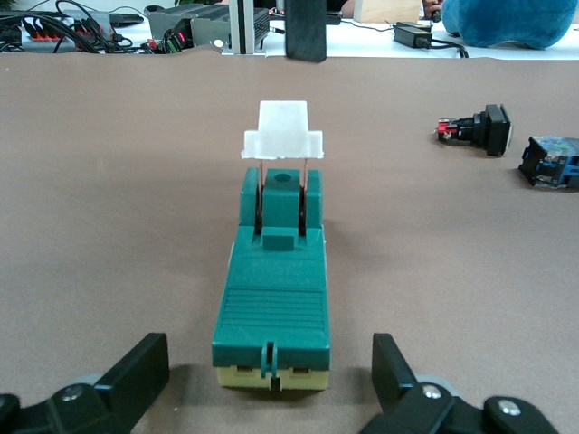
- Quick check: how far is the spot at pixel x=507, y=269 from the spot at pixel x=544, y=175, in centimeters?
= 12.3
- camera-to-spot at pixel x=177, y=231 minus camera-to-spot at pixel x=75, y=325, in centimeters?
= 5.9
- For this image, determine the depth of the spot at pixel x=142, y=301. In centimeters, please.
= 17.5
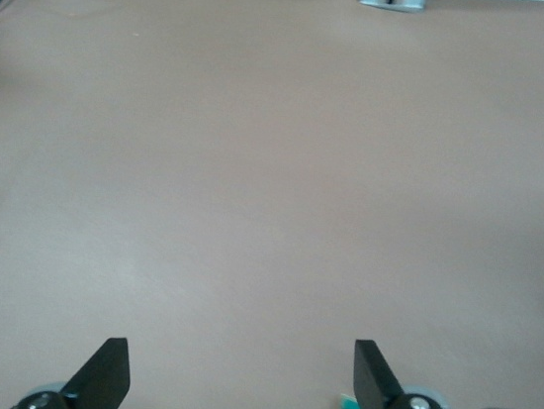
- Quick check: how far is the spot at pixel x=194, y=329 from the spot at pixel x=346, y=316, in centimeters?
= 15.0
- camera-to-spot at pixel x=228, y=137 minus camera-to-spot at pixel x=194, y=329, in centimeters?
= 9.5
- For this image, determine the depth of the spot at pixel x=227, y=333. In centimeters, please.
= 37.0
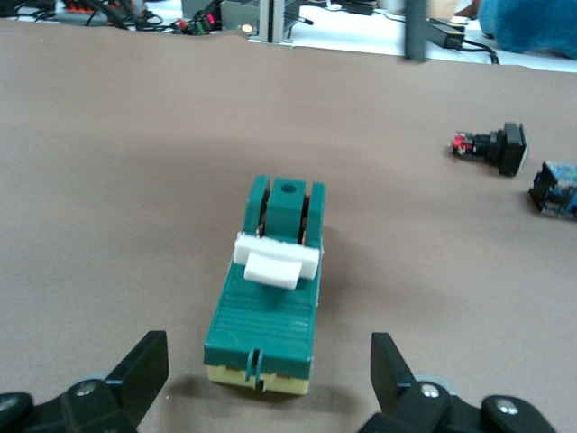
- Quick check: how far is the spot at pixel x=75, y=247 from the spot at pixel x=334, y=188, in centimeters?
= 18.5
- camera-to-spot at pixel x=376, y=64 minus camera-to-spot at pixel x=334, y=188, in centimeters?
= 29.8
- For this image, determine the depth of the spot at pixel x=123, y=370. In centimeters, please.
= 11.9
